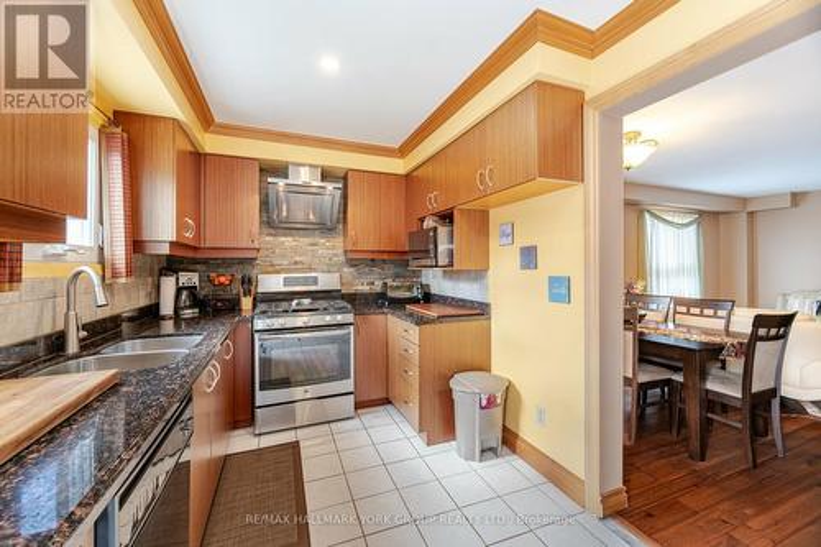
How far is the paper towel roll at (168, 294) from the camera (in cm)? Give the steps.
Opposite edges: (168, 275), (167, 318)
Physical size ≈ 33.3 cm
Apparent size = √((168 - 167)² + (318 - 275)²) = 43 px
Focal length ≈ 330 px
Depth = focal length × physical size / apparent size = 330 × 33.3 / 43 = 255.6 cm
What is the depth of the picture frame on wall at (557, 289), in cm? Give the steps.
Opposite edges: (559, 275), (559, 304)
Physical size ≈ 16.8 cm
Apparent size = 304 - 275 = 29 px
Depth = focal length × physical size / apparent size = 330 × 16.8 / 29 = 191.2 cm
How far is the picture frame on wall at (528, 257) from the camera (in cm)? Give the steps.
Opposite edges: (528, 245), (528, 270)
Physical size ≈ 16.8 cm
Apparent size = 270 - 245 = 25 px
Depth = focal length × physical size / apparent size = 330 × 16.8 / 25 = 221.8 cm
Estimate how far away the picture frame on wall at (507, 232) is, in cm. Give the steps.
Opposite edges: (506, 222), (506, 245)
Physical size ≈ 17.2 cm
Apparent size = 245 - 222 = 23 px
Depth = focal length × physical size / apparent size = 330 × 17.2 / 23 = 246.8 cm
